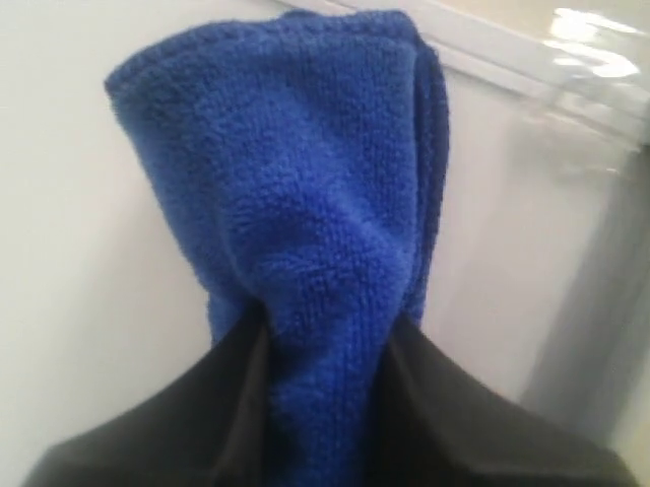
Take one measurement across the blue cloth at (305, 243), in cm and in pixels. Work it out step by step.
Actual span ~ 6.3 cm
Opposite edges: (203, 285), (442, 188)
Span in the image = sqrt((442 - 203)**2 + (285 - 188)**2) = 258 px
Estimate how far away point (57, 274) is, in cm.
15.3
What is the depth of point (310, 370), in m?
0.097
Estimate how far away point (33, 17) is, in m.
0.146
